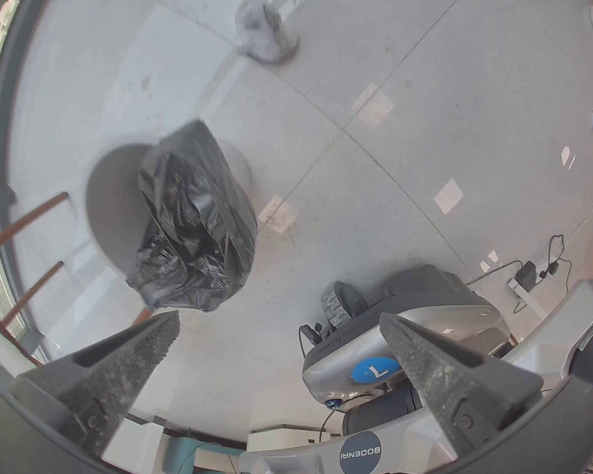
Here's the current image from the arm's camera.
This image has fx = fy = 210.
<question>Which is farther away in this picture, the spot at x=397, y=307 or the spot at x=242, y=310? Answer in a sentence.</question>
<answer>It's the spot at x=242, y=310.</answer>
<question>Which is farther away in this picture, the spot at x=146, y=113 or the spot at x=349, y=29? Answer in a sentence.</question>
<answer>It's the spot at x=146, y=113.</answer>
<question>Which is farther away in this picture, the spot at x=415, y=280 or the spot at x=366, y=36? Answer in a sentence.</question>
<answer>It's the spot at x=415, y=280.</answer>
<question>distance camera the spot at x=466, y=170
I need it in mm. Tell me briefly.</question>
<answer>436 mm, roughly.</answer>
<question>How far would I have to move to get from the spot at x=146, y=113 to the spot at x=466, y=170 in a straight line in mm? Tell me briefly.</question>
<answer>Estimated: 763 mm.</answer>
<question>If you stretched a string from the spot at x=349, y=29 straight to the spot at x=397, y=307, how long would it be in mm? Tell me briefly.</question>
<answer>538 mm or so.</answer>
